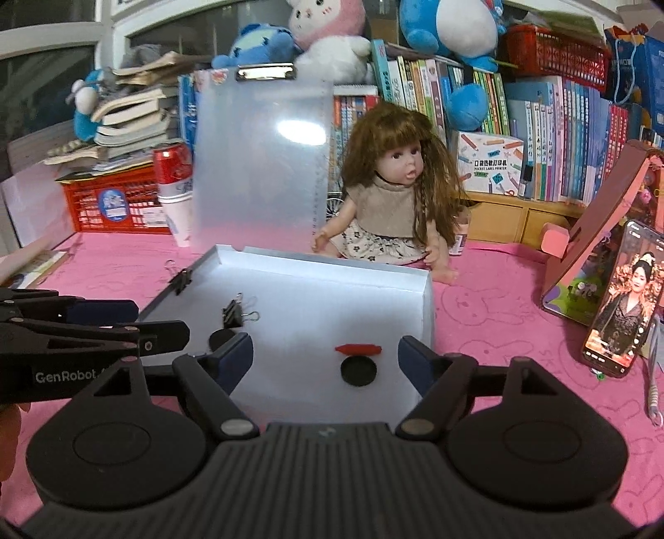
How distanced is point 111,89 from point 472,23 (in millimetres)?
748

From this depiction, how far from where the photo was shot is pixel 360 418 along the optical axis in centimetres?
23.3

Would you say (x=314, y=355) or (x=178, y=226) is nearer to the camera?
(x=314, y=355)

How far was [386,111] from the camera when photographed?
1.187 feet

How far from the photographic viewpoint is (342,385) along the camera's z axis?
0.263 meters

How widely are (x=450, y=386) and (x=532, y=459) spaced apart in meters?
0.034

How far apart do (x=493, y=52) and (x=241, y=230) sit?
0.572m

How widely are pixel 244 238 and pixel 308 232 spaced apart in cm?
10.4

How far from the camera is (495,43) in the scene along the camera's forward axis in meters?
0.402

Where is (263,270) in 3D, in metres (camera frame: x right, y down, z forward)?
(-0.089, 0.010, 0.419)

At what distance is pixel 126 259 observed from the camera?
468 mm

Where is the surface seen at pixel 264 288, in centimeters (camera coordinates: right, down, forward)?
(-8.1, 3.1, 38.8)

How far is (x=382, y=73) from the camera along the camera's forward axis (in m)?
0.427

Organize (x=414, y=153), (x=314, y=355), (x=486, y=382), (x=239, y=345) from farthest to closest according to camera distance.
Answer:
(x=414, y=153)
(x=314, y=355)
(x=239, y=345)
(x=486, y=382)

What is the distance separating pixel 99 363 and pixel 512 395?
144 mm

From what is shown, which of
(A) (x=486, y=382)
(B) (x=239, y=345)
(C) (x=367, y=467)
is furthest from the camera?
(B) (x=239, y=345)

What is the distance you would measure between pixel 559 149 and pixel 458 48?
9.71 inches

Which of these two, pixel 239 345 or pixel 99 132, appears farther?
pixel 99 132

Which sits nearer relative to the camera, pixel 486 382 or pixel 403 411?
pixel 486 382

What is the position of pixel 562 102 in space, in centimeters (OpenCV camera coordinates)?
(40.4, -27.9, 36.2)

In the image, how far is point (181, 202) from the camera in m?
0.459

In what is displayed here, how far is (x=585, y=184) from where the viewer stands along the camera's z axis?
428mm

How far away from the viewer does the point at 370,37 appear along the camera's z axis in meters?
0.450
